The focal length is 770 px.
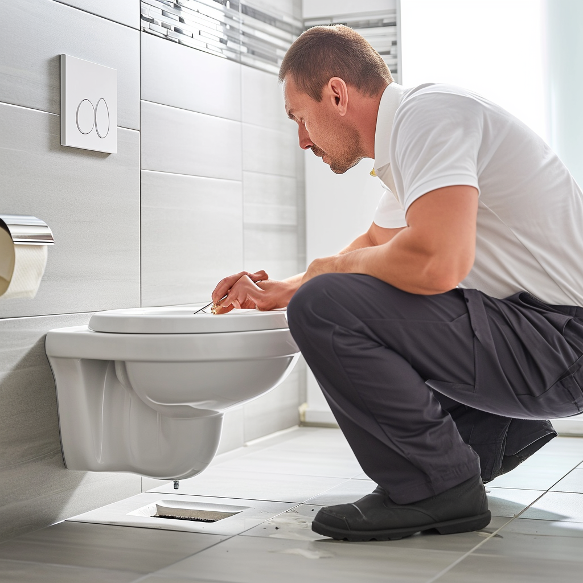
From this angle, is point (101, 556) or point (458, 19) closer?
point (101, 556)

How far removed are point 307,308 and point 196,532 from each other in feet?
1.69

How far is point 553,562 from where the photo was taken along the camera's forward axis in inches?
50.6

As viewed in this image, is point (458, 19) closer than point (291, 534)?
No

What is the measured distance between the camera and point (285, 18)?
276cm

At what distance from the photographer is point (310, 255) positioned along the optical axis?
2.82 meters

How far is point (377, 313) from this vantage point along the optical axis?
4.44 feet

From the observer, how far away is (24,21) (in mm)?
1561

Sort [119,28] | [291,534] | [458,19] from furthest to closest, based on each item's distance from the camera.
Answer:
[458,19]
[119,28]
[291,534]

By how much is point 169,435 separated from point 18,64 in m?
0.82

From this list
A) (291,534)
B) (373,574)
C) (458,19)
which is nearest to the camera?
(373,574)

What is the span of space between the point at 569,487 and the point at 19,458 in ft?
4.05

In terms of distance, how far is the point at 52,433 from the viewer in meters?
1.64

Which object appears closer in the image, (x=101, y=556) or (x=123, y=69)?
(x=101, y=556)

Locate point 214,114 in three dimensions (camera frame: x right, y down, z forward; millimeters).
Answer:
(-227, -521, 2271)

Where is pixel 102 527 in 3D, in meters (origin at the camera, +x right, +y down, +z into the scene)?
(-0.39, 0.48, 1.58)

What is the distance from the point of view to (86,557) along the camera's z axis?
1.38 metres

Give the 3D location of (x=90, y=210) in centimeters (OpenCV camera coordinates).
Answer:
(-45, -18, 173)

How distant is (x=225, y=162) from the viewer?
7.59 ft

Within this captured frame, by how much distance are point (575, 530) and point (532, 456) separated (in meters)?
0.72

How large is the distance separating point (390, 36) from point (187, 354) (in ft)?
5.65

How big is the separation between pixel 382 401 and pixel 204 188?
1.07m

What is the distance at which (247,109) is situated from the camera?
246 centimetres
